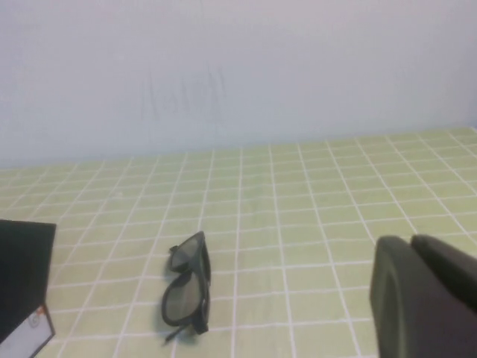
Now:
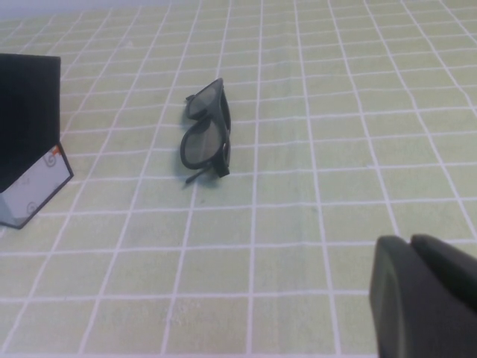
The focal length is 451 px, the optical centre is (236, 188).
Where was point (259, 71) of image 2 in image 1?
[238, 220]
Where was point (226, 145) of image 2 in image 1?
[205, 301]
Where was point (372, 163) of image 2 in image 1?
[344, 316]
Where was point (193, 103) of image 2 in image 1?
[176, 254]
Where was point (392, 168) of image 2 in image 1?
[363, 321]
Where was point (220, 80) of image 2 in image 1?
[202, 232]
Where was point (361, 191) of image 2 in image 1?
[335, 346]
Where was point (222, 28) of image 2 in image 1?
[205, 179]
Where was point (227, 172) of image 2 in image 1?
[206, 329]
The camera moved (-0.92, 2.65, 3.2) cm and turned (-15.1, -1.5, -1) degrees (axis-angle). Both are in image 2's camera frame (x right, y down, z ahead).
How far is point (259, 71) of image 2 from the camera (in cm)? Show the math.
Match in image 1: (238, 220)
Lens distortion: small
Without the rotation = (238, 220) rotated by (15.1, 1.5, 1) degrees = (250, 100)
Disparity in y = 100 − 71 = 29 px
Pixels from centre = 100 − 188 = -88 px
Depth = (focal length × move down − pixels from centre × move ahead) / disparity = (451 × 2.65 − (-88) × 3.2) / 29 = (1195.15 − (-281.6)) / 29 = 1476.75 / 29 = 50.9 cm
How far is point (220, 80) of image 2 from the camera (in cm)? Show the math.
Match in image 1: (202, 232)
Lens distortion: small
Without the rotation = (202, 232) rotated by (15.1, 1.5, 1) degrees = (214, 112)
Disparity in y = 112 − 80 = 32 px
Pixels from centre = 112 − 188 = -76 px
Depth = (focal length × move down − pixels from centre × move ahead) / disparity = (451 × 2.65 − (-76) × 3.2) / 32 = (1195.15 − (-243.2)) / 32 = 1438.35 / 32 = 44.9 cm
